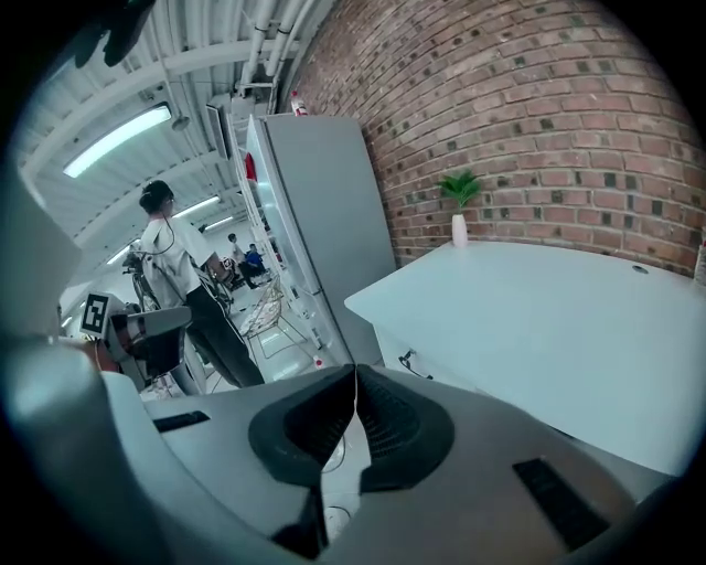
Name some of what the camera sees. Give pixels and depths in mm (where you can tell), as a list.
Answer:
- brick wall [531,112]
- potted plant [460,233]: 556 mm
- fridge [325,220]: 710 mm

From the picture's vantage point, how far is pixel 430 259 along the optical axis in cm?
55.8

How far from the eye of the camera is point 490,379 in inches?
6.22

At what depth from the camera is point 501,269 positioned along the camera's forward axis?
14.11 inches

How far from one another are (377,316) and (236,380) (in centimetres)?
109.8

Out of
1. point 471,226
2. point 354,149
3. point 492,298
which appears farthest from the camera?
point 354,149

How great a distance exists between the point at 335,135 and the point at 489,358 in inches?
38.68

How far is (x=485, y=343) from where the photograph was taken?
206 mm

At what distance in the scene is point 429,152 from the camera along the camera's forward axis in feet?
1.899

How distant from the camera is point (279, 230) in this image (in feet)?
2.342

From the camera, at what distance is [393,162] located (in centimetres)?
74.7

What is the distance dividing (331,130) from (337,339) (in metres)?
1.055

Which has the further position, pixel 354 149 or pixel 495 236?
pixel 354 149

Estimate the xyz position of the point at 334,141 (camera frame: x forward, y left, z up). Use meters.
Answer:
(0.651, 0.104, 0.672)

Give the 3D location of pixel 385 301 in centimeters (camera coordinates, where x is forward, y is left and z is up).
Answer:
(40.3, -7.1, -4.8)

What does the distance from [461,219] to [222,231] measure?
4.623 metres

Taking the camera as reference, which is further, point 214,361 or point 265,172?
point 214,361

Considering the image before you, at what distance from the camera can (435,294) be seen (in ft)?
1.209
